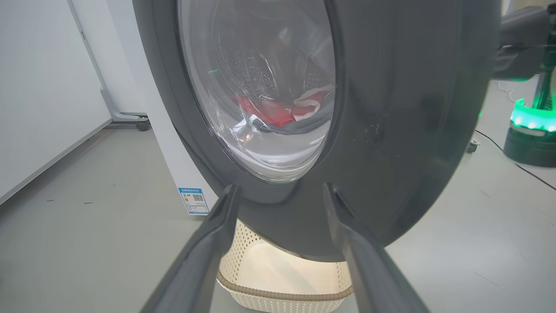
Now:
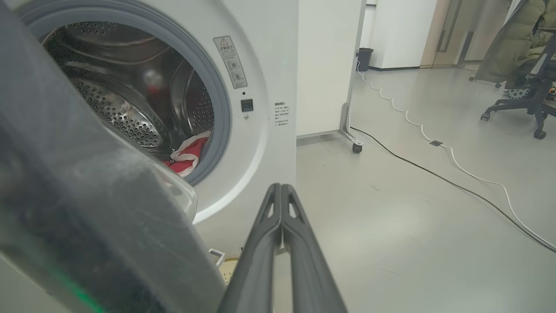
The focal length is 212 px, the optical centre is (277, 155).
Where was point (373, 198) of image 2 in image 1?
[482, 202]
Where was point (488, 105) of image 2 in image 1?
out of view
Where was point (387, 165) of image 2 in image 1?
[506, 174]
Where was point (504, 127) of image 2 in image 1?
out of view
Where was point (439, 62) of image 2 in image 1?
out of view
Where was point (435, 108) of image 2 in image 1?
out of view
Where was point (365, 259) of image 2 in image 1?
[461, 257]
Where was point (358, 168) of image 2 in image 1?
[467, 168]
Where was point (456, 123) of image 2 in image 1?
out of view
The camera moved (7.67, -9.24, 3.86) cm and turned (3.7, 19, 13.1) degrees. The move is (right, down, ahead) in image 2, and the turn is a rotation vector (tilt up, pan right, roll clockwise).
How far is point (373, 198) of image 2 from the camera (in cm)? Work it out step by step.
Same point in image 1: (482, 202)
Lens distortion: too large to triangulate
Estimated depth ~ 80.8 cm
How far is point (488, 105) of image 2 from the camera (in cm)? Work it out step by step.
Same point in image 1: out of view, so can't triangulate
Estimated depth ~ 167.8 cm
